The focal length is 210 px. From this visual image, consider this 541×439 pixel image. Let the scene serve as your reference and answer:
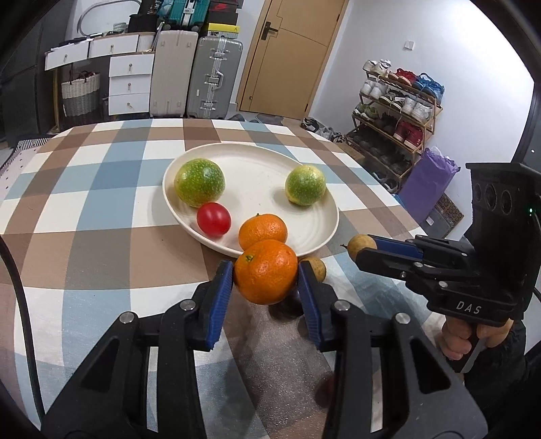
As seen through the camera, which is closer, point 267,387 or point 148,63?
point 267,387

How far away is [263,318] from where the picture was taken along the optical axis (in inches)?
6.56

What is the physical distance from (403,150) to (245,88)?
1.825 meters

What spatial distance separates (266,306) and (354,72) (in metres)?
2.605

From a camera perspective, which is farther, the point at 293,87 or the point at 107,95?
the point at 293,87

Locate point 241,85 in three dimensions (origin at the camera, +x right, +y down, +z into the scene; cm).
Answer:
(-27.4, -146.7, 206.4)

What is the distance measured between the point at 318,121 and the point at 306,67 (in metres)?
0.757

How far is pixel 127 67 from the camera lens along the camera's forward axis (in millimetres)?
1062

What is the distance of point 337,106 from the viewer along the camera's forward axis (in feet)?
7.215

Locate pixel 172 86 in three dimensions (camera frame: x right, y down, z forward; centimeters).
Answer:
(-77.0, -105.1, 137.7)

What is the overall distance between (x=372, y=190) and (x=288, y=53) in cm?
234.4

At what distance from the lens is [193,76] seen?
4.532ft

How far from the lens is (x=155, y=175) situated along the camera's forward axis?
268 mm

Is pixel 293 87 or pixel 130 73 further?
pixel 293 87

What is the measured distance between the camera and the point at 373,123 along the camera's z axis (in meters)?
1.591

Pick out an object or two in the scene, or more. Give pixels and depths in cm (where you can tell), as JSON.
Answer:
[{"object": "tomato", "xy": [214, 218], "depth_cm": 19.8}, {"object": "plate", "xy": [325, 233]}]

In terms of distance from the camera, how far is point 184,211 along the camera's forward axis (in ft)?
0.745

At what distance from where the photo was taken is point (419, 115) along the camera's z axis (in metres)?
1.136
